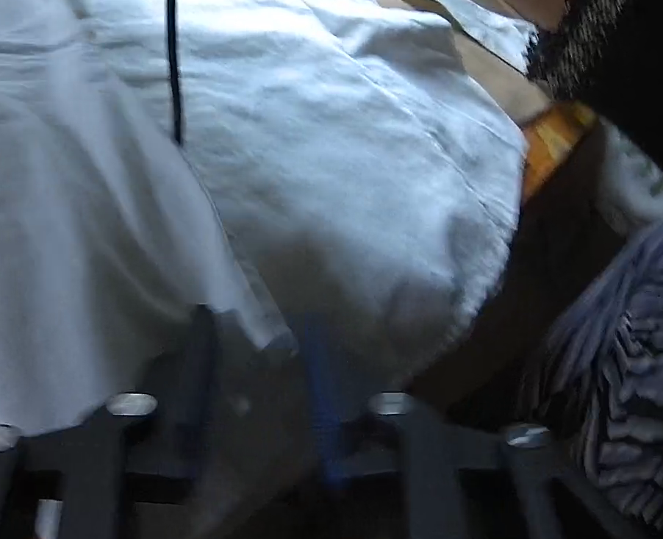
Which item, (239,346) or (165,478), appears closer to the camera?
(165,478)

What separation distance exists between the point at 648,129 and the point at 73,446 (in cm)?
21.2

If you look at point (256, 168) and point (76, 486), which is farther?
point (256, 168)

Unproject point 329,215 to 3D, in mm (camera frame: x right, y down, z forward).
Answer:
(-1, -23, 192)

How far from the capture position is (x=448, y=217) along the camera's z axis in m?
0.227

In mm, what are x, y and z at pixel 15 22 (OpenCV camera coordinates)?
(-139, -107, 142)

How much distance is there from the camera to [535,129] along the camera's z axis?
1.246 feet

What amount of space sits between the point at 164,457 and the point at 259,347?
0.076 meters

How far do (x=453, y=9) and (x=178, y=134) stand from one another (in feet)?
1.303

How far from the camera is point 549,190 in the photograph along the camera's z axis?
36.6cm

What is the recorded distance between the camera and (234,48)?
0.210m

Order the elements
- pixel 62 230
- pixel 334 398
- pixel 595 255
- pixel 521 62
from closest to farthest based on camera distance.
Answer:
pixel 334 398, pixel 62 230, pixel 521 62, pixel 595 255

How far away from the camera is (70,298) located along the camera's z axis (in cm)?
11.8

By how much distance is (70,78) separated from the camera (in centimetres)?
14.9

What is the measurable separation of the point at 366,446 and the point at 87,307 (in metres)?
0.089

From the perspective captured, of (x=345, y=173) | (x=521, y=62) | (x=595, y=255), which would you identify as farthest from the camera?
(x=595, y=255)

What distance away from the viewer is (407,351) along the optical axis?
188 millimetres

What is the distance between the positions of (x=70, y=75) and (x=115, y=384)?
126 millimetres

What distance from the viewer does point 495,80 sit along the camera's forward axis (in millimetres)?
382

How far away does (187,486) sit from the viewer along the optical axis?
7.1cm

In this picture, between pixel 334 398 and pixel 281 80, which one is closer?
pixel 334 398

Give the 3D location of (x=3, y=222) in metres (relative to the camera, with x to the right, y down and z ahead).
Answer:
(-0.101, -0.011, 0.113)

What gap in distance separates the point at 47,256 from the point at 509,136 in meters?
0.311
